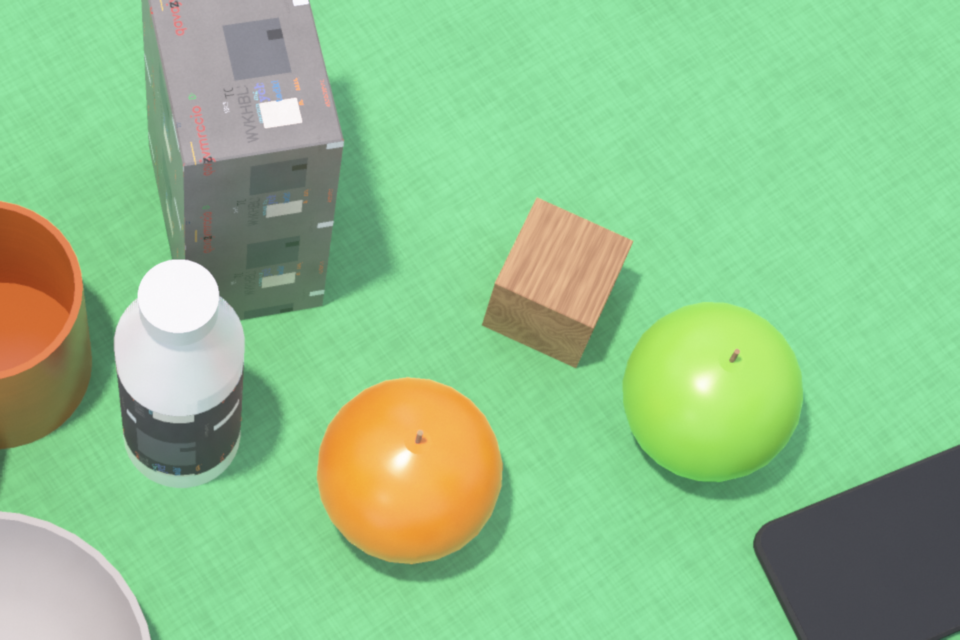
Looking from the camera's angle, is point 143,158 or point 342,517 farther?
point 143,158

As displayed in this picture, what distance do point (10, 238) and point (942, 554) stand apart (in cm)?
43.3

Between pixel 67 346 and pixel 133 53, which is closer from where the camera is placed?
pixel 67 346

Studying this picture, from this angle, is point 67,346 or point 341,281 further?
point 341,281

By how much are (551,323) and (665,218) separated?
10.1cm

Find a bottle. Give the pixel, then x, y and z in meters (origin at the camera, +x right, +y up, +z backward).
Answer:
(180,376), at (-0.116, -0.022, -0.794)

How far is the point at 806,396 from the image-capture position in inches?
37.48

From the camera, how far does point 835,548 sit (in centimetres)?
91.5

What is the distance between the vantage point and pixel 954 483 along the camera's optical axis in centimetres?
93.5

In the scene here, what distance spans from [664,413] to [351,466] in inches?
5.39

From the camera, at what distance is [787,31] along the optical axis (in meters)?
1.031

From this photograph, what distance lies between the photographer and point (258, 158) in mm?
791

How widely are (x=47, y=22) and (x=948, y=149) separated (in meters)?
0.442

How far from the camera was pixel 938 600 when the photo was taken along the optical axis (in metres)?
0.911

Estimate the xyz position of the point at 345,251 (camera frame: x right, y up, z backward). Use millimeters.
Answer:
(-62, 32, -952)

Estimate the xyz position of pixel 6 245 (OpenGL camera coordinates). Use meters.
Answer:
(-0.204, 0.032, -0.885)

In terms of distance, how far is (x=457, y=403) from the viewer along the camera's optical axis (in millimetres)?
860

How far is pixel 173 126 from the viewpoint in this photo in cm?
79.5
